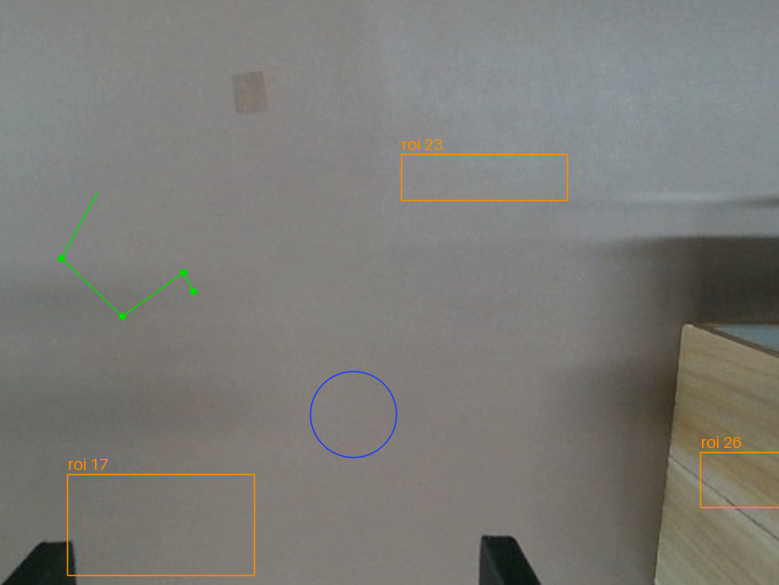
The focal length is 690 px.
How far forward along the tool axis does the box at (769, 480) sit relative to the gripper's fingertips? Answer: approx. 27.9 cm
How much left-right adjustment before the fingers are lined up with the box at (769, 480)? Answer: 30.5 cm to the right
